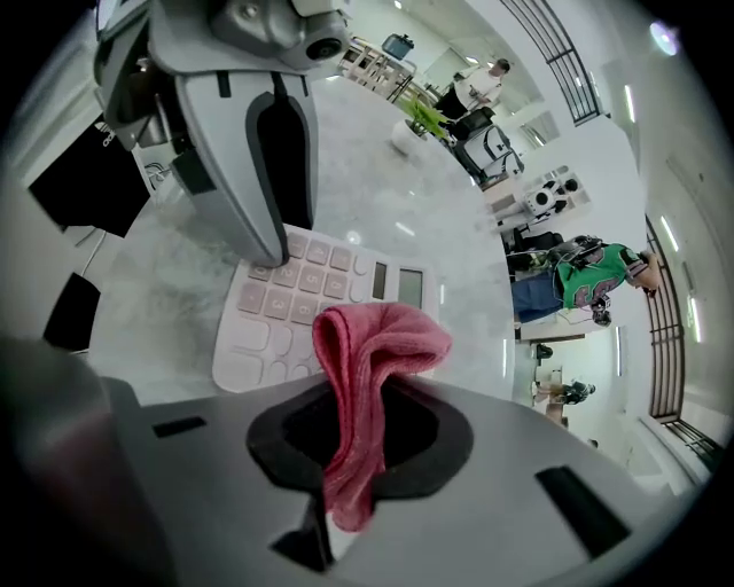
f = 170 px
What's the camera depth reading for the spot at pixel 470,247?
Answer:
About 30.6 cm.
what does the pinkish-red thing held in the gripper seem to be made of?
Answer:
it seems to be made of soft, fuzzy fabric, like a towel.
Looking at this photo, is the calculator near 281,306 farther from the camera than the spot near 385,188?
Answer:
No.
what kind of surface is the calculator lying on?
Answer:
it's lying on a pale, marbled-looking tabletop.
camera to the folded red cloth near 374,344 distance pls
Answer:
It's 8.3 cm away.
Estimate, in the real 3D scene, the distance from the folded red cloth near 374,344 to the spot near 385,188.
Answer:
Looks like 19.9 cm.
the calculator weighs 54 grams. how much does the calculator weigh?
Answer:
54 grams
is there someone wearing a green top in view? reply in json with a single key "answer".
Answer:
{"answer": "yes"}
